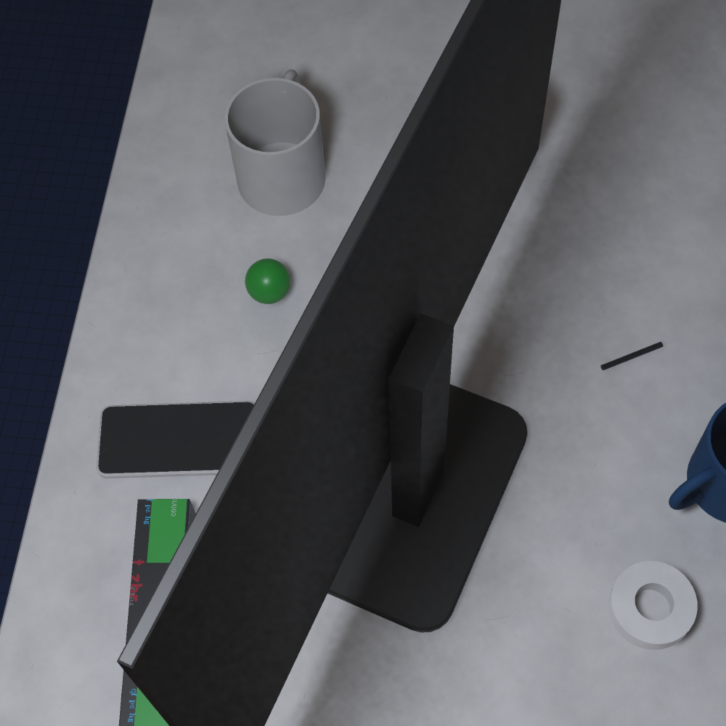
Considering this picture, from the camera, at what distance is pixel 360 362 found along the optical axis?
78.2 cm

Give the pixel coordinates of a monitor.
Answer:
(364, 407)

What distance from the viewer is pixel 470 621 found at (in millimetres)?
1083

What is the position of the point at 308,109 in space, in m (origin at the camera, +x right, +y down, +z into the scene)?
(-0.051, -0.240, 1.232)

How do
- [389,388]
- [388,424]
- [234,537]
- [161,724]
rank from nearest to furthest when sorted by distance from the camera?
[234,537] < [389,388] < [388,424] < [161,724]

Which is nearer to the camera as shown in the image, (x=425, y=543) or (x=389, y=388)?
(x=389, y=388)

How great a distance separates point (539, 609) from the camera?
1085mm

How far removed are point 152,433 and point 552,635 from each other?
390 mm

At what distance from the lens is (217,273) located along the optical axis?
1.242 m

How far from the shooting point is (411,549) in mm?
1102

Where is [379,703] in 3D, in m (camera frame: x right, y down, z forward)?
(0.013, 0.277, 1.054)

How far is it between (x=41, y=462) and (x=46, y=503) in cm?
4.0

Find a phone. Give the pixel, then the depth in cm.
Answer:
(168, 438), 115.7 cm

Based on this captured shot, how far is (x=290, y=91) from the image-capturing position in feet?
4.029

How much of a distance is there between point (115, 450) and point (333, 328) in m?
0.515

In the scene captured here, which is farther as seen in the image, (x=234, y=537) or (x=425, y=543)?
(x=425, y=543)

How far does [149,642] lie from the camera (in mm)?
585

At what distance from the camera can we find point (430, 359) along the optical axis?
88.0 cm

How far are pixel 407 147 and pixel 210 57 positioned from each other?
28.30 inches
